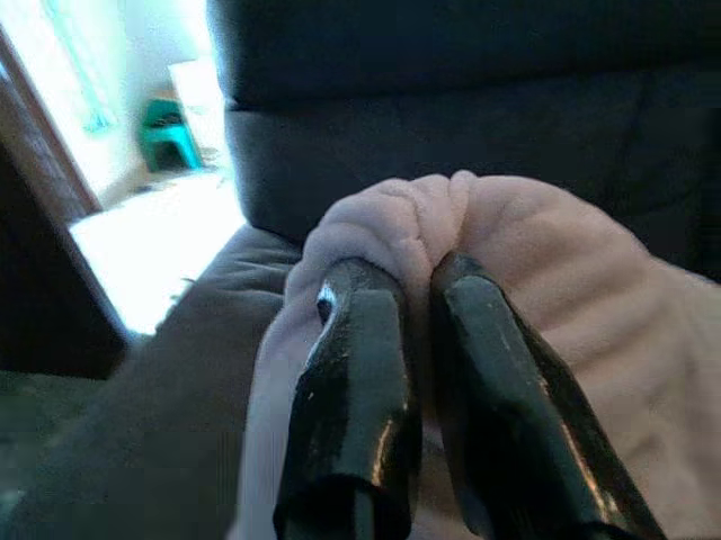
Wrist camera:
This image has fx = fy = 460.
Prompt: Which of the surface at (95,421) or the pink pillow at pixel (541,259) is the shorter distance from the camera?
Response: The pink pillow at pixel (541,259)

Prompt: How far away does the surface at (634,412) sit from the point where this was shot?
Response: Roughly 0.097 m

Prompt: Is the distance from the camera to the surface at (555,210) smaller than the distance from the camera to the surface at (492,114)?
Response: Yes

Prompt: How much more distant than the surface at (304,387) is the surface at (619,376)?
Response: Roughly 0.036 m

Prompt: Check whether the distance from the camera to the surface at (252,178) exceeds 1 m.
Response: No

